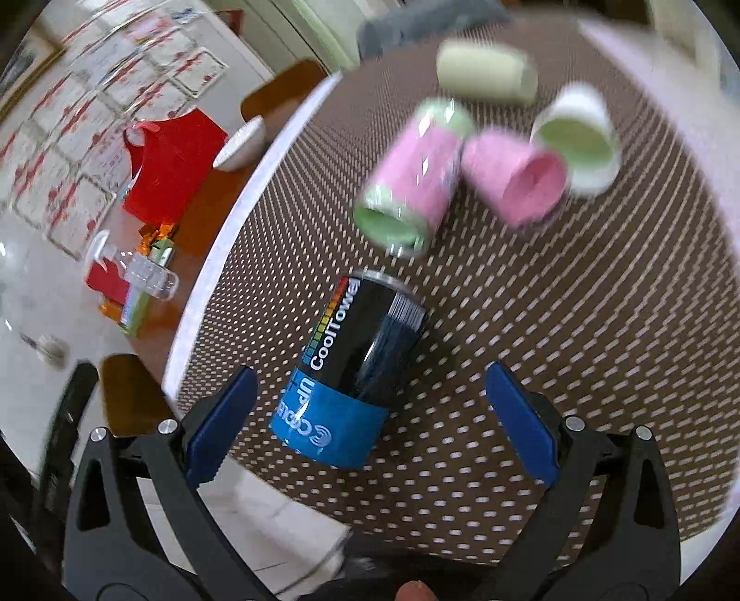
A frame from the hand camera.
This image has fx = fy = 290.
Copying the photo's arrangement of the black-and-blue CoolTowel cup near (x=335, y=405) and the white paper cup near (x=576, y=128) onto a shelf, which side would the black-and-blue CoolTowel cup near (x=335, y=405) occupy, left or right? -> left
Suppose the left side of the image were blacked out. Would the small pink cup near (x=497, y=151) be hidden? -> no
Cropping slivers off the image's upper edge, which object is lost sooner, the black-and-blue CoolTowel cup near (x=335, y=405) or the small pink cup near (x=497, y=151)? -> the small pink cup
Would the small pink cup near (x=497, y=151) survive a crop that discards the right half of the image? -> no
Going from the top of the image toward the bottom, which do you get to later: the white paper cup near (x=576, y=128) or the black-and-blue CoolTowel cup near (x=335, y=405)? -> the black-and-blue CoolTowel cup
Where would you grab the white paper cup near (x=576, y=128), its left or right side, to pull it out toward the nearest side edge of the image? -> right
